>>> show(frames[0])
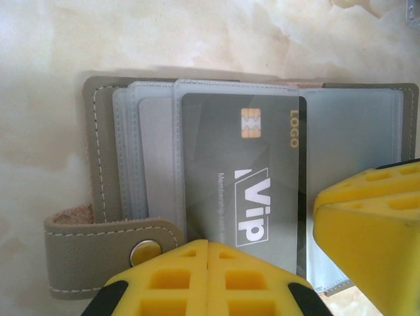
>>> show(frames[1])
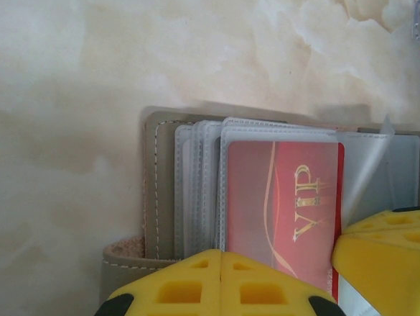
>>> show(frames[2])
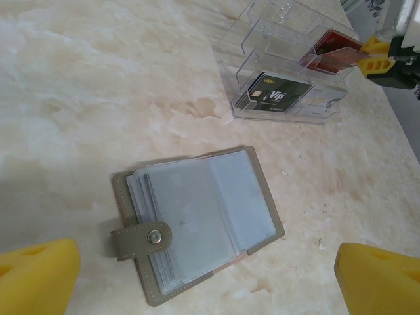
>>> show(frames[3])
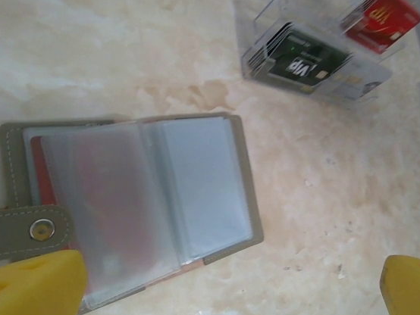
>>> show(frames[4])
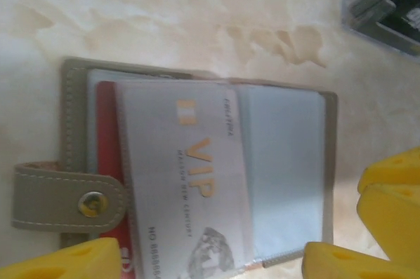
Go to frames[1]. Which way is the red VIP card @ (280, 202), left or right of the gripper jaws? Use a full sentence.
Relative to my fingers, the red VIP card @ (280, 202) is on my right.

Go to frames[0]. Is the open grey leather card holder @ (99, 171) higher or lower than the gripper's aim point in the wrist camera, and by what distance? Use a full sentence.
From the hand camera's perspective, the open grey leather card holder @ (99, 171) is offset from the gripper centerline by 3.0 cm up.

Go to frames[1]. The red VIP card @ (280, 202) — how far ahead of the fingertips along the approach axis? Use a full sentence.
Projected onto the approach axis, the distance from the fingertips to the red VIP card @ (280, 202) comes to 1.8 cm.

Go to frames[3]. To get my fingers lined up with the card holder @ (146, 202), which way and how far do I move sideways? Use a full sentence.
Taken left-right from the claw, the card holder @ (146, 202) is located 5.3 cm left.

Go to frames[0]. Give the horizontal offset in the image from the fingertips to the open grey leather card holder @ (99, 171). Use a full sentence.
The left-right offset of the open grey leather card holder @ (99, 171) with respect to the end effector is 3.7 cm left.

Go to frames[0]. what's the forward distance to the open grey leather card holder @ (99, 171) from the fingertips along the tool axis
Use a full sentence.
The along-axis distance from the fingertips to the open grey leather card holder @ (99, 171) works out to 0.7 cm.

